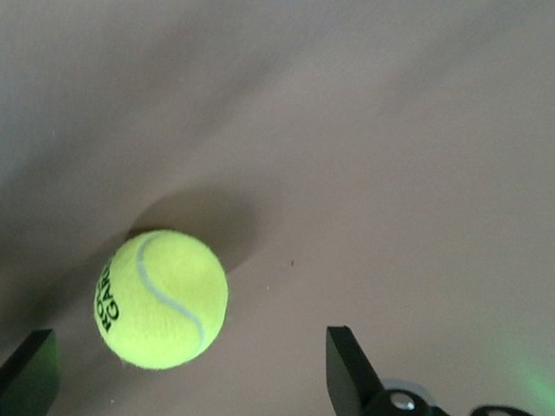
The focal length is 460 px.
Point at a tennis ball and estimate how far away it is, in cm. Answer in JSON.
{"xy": [161, 300], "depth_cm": 20.6}
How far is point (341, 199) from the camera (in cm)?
26.9
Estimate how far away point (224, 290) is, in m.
0.231
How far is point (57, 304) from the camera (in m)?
0.267
